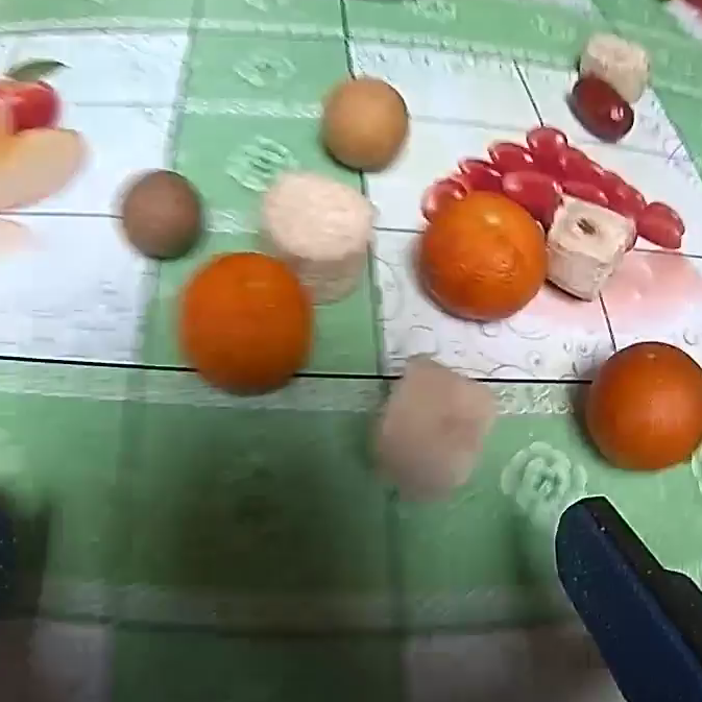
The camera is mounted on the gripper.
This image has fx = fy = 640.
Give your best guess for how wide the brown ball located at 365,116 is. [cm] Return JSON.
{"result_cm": 2.5}

